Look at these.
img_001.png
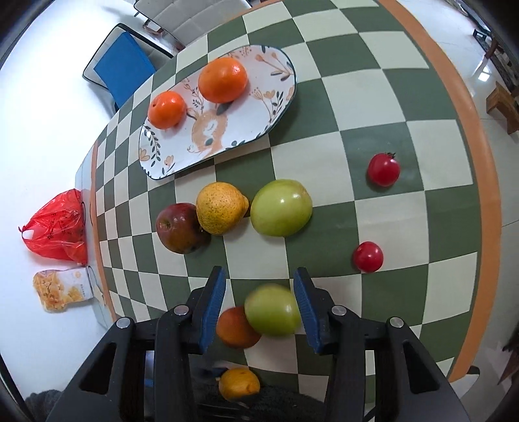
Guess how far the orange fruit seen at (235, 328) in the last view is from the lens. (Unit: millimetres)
202 millimetres.

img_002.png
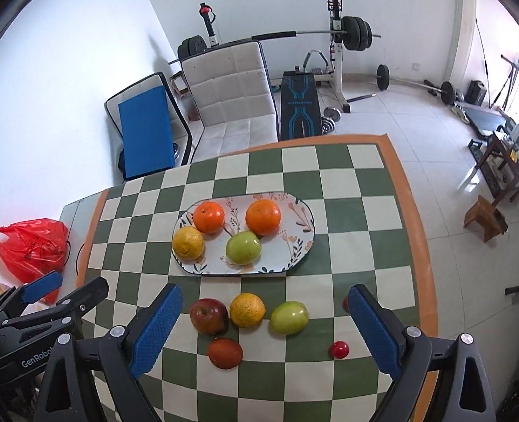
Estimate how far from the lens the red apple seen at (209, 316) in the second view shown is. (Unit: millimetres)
298 millimetres.

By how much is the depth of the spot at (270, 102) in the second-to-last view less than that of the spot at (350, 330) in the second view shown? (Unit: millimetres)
85 millimetres.

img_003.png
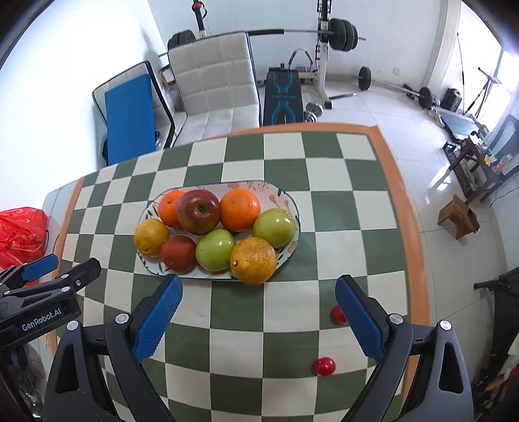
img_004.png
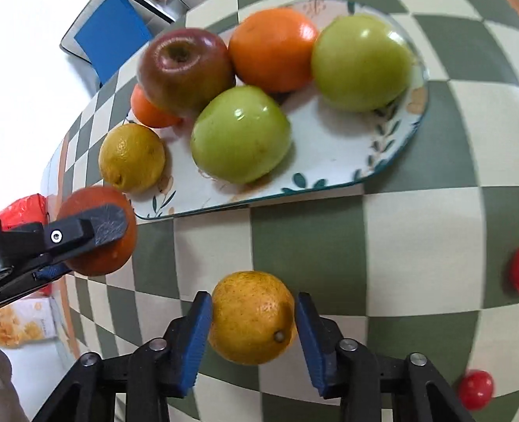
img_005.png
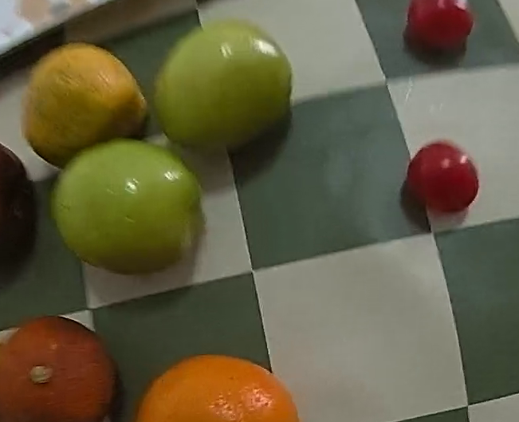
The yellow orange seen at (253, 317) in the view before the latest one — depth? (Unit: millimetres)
98 millimetres.

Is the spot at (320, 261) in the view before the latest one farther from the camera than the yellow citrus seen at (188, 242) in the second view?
No.

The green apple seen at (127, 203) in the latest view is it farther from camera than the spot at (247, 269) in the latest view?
No.

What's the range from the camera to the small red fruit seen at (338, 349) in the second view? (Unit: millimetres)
261 millimetres.

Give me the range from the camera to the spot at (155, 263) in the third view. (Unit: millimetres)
293 millimetres.

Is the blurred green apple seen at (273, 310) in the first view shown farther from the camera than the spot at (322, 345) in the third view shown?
No.

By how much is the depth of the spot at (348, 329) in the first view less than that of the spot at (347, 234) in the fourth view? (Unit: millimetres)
78 millimetres.

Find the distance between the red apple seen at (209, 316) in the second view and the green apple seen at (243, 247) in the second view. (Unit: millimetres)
124 millimetres.

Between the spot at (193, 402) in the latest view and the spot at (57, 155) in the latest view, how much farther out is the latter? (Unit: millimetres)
42 millimetres.

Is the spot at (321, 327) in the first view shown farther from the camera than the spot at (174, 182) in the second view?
No.

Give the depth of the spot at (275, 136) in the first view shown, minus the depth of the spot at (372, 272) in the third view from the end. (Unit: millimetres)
-52 millimetres.

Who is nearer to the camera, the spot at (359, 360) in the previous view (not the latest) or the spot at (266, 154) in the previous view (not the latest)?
The spot at (359, 360) in the previous view (not the latest).

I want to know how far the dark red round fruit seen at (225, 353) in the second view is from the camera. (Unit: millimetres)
267 millimetres.

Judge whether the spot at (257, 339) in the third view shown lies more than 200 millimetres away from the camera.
Yes.

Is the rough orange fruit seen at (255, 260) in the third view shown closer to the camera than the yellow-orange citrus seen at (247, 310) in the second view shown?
Yes.

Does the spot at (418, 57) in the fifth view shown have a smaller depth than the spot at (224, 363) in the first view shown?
Yes.

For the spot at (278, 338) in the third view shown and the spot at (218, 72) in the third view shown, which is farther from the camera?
The spot at (218, 72) in the third view shown.

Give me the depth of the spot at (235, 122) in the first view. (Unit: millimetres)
226 millimetres.

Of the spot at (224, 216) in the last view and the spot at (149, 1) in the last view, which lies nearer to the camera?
The spot at (224, 216) in the last view.

